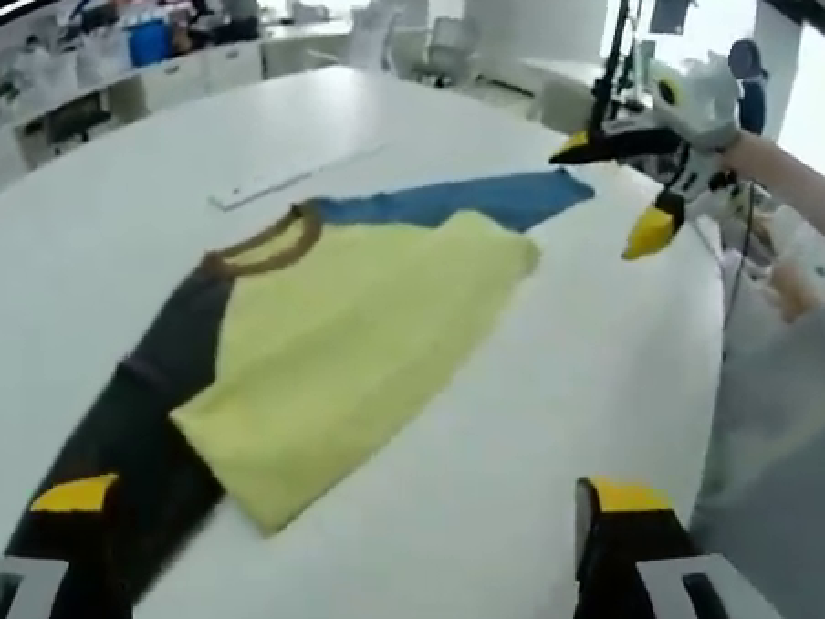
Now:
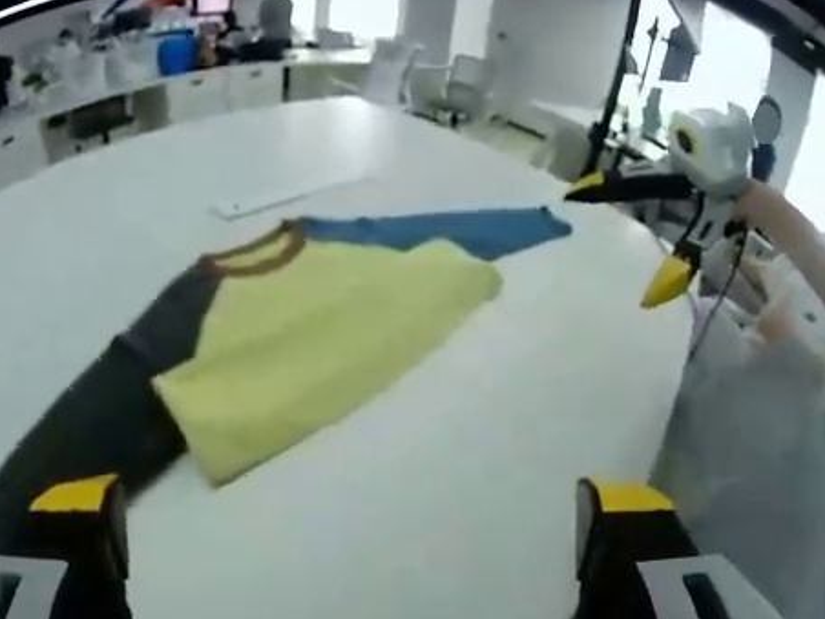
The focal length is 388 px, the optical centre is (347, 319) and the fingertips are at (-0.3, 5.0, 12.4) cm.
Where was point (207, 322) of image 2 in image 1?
[224, 332]
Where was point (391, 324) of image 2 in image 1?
[433, 314]
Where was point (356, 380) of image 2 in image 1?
[407, 386]
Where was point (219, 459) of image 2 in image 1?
[264, 500]
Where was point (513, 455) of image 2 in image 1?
[578, 456]
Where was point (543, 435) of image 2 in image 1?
[603, 429]
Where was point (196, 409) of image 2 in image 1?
[226, 443]
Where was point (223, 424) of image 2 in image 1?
[260, 456]
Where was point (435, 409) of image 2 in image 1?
[495, 411]
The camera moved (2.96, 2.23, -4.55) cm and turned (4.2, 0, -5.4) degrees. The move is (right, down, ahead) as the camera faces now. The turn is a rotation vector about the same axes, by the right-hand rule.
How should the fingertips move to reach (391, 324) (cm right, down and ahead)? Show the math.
Match in image 1: (433, 314)
Lens distortion: small
Corrected for the turn = (433, 314) rotated by (-4.2, 0, 5.4) degrees = (432, 351)
Shift in x = 432 - 391 = 41 px
Pixels from centre = 432 - 347 = 85 px
Depth = (focal length * move right - pixels from centre * move ahead) / shift = (388 * 2.96 - 85 * (-4.55)) / 41 = (1148.48 - (-386.75)) / 41 = 1535.23 / 41 = 37.4 cm
Right of the camera = (x - centre x) * depth / focal length = (391 - 347) * 37.4 / 388 = 4.2 cm
Down from the camera = (y - centre y) * depth / focal length = (324 - 319) * 37.4 / 388 = 0.5 cm
From the fingertips = (right, down, depth) - fingertips = (4.2, 0.5, 37.4) - (-0.3, 5.0, 12.4) = (4.5, -4.5, 25.0) cm
Between the fingers? no
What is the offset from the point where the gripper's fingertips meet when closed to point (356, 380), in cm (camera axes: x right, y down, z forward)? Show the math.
Match in image 1: (407, 386)
Lens distortion: small
Corrected for the turn = (407, 386) rotated by (-4.2, 0, 5.4) degrees = (400, 421)
Shift in x = 400 - 356 = 44 px
Pixels from centre = 400 - 347 = 53 px
Depth = (focal length * move right - pixels from centre * move ahead) / shift = (388 * 2.96 - 53 * (-4.55)) / 44 = (1148.48 - (-241.15)) / 44 = 1389.63 / 44 = 31.6 cm
Right of the camera = (x - centre x) * depth / focal length = (356 - 347) * 31.6 / 388 = 0.7 cm
Down from the camera = (y - centre y) * depth / focal length = (380 - 319) * 31.6 / 388 = 5.0 cm
From the fingertips = (right, down, depth) - fingertips = (0.7, 5.0, 31.6) - (-0.3, 5.0, 12.4) = (1.0, 0.0, 19.2) cm
Between the fingers? no
